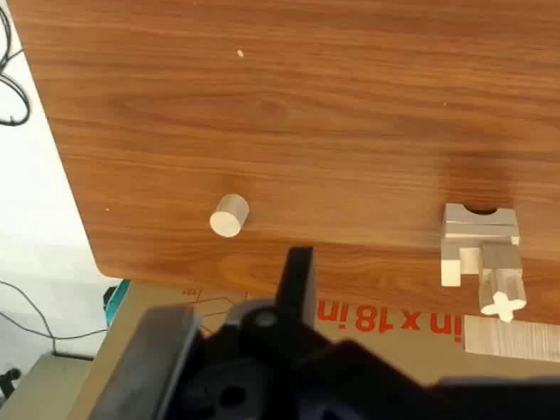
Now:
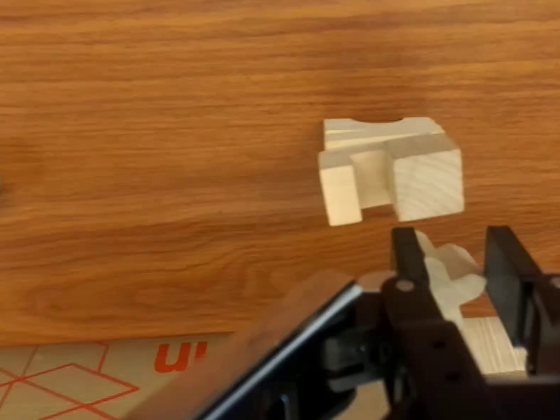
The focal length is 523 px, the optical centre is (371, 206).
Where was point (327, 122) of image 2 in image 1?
[448, 207]
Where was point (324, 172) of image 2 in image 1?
[443, 261]
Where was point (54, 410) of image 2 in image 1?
hidden
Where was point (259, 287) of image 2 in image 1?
[387, 284]
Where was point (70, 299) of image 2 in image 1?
[276, 273]
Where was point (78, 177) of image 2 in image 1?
[293, 213]
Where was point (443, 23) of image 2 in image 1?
[533, 160]
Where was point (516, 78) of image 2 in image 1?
out of view
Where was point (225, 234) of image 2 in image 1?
[372, 254]
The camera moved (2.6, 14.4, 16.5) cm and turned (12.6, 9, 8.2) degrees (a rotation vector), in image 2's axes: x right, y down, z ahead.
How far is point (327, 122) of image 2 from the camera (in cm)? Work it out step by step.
In image 1: (448, 207)
Lens distortion: small
Corrected for the turn = (448, 207) rotated by (-12.6, -9, -8.2) degrees = (374, 318)
Disparity in y = 318 - 122 = 196 px
Pixels from centre = 318 - 206 = 112 px
Depth = (focal length * move down - pixels from centre * move ahead) / disparity = (523 * 14.4 - 112 * 16.5) / 196 = (7531.2 - 1848) / 196 = 5683.2 / 196 = 29.0 cm
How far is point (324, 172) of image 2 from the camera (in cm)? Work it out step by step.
In image 1: (443, 261)
Lens distortion: small
Corrected for the turn = (443, 261) rotated by (-12.6, -9, -8.2) degrees = (378, 375)
Disparity in y = 375 - 172 = 203 px
Pixels from centre = 375 - 206 = 169 px
Depth = (focal length * move down - pixels from centre * move ahead) / disparity = (523 * 14.4 - 169 * 16.5) / 203 = (7531.2 - 2788.5) / 203 = 4742.7 / 203 = 23.4 cm
